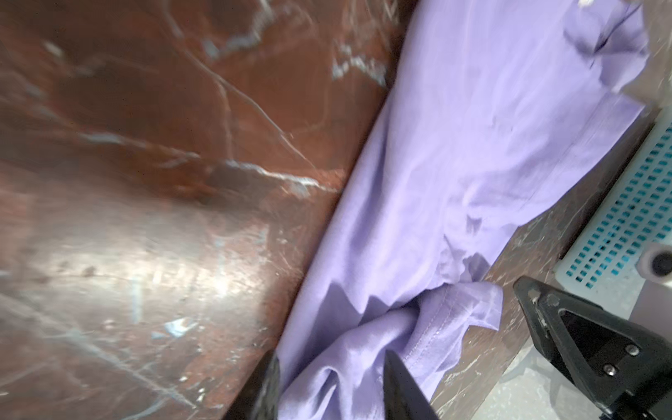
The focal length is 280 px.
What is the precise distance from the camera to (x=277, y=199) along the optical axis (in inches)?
4.77

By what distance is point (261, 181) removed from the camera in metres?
0.11

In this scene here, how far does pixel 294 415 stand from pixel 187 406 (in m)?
0.06

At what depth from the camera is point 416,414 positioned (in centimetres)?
6.6

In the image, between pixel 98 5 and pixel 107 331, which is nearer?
pixel 98 5

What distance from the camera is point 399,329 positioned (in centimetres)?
17.7

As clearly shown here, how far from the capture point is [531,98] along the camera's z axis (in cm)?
17.8

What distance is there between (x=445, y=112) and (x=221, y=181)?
0.11m

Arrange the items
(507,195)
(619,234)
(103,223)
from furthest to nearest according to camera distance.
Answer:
(619,234) → (507,195) → (103,223)

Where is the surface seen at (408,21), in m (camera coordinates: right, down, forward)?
(0.031, -0.074, 0.118)

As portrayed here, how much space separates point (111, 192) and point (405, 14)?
12.6 cm

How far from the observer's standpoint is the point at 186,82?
85 millimetres

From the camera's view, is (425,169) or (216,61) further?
(425,169)

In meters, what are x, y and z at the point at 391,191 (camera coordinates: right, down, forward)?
(0.026, -0.008, 0.134)

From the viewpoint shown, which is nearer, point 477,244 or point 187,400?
point 187,400

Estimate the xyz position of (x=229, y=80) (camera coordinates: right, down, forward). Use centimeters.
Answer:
(-3.5, -4.0, 9.1)

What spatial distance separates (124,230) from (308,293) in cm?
8.5

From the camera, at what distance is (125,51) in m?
0.07

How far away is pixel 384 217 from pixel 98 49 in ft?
0.39

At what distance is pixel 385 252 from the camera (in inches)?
6.09

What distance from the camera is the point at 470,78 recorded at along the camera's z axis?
0.452 feet

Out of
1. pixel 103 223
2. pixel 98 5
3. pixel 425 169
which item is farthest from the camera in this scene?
pixel 425 169

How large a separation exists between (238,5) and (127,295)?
0.10 m
